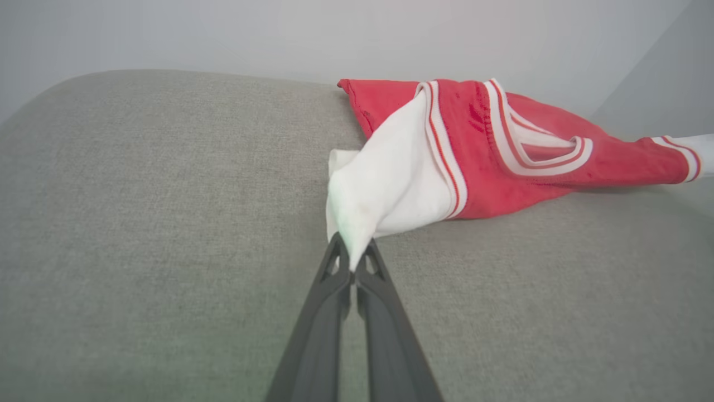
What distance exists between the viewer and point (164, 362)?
0.13m

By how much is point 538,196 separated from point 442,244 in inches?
4.58

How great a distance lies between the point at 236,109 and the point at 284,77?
0.850ft

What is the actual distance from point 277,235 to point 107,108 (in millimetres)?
226

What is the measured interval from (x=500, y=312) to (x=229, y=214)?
0.630 ft

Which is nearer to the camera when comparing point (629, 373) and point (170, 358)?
point (170, 358)

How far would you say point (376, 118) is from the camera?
0.26m

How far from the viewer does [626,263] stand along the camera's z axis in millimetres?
220

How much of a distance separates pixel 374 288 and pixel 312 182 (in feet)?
0.50

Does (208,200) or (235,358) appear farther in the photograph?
(208,200)

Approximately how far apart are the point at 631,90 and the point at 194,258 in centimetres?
92.8

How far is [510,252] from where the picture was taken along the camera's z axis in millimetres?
205

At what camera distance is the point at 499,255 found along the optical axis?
202 millimetres

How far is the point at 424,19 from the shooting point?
440 millimetres

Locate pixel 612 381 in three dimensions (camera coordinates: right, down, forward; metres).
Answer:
(0.163, 0.107, 0.163)

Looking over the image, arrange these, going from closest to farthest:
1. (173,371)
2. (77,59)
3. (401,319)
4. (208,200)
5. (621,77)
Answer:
(401,319), (173,371), (208,200), (77,59), (621,77)

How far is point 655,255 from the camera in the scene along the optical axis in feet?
0.77

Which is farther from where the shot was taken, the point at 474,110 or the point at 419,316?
the point at 474,110

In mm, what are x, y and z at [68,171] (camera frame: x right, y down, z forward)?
(-217, -32, 196)

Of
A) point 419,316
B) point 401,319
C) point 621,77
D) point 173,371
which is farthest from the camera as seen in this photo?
point 621,77

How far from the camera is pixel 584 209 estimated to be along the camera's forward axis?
0.25m

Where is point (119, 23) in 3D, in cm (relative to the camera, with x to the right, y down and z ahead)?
(-36.5, -29.4, 39.8)

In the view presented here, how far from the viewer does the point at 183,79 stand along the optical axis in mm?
302
